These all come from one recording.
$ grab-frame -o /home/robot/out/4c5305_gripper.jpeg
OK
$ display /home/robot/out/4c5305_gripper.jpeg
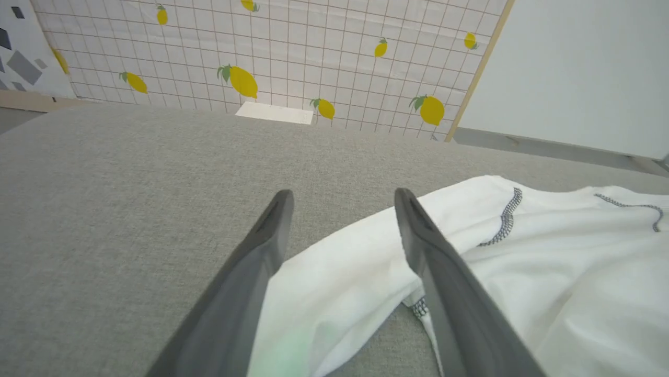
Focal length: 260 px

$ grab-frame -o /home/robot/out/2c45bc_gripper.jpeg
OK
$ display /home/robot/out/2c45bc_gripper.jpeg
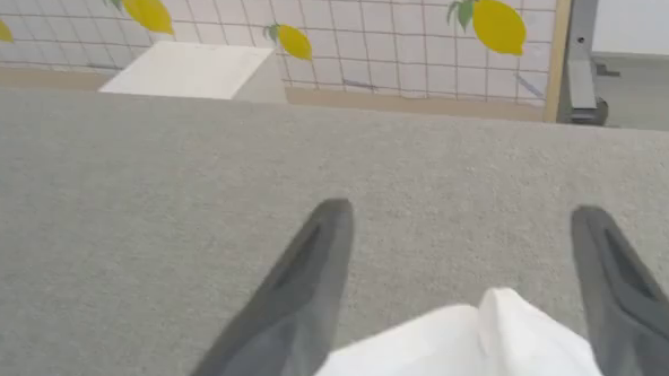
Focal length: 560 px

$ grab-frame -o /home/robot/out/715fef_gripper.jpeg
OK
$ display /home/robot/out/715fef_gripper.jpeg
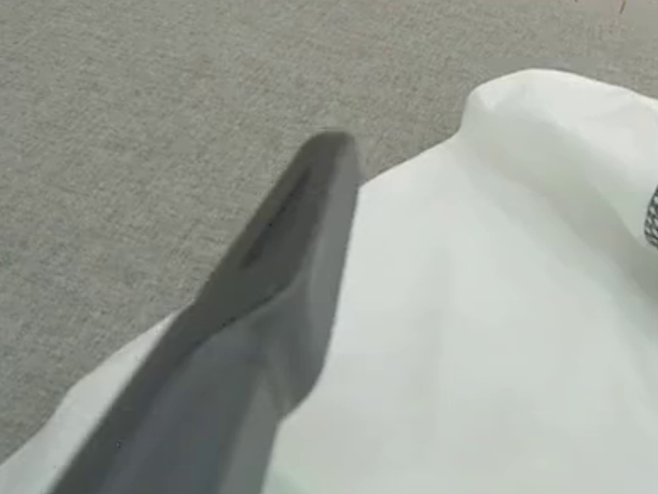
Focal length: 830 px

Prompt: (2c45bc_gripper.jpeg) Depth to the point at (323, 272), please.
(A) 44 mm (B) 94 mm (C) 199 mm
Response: (B)

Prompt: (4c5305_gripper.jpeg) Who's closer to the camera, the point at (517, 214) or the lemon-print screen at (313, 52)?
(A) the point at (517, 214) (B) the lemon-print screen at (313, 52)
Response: (A)

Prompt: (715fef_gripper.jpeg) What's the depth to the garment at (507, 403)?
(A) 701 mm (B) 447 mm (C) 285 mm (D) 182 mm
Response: (D)

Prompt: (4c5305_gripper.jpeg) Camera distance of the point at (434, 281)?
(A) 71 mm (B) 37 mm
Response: (A)

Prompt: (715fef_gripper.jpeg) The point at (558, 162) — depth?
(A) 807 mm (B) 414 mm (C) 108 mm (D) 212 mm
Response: (D)

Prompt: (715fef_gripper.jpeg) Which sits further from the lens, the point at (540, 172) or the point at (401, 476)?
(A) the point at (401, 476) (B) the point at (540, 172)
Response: (B)

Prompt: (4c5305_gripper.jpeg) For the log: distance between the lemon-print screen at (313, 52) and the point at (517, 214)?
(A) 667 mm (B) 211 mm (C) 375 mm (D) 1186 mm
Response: (A)

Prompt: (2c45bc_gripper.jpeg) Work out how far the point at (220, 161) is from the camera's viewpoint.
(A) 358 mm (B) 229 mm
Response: (A)

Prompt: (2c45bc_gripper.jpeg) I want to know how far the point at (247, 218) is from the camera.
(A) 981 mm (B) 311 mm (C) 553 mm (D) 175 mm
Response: (B)

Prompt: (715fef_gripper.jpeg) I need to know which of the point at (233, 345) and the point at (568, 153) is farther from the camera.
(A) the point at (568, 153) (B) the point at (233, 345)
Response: (A)

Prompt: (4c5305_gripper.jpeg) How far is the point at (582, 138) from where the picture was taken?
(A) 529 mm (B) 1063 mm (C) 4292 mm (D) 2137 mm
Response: (B)

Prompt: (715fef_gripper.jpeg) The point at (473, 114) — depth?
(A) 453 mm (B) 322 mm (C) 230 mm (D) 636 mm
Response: (C)

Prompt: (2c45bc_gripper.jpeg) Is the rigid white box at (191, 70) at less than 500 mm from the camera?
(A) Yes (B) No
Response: (B)

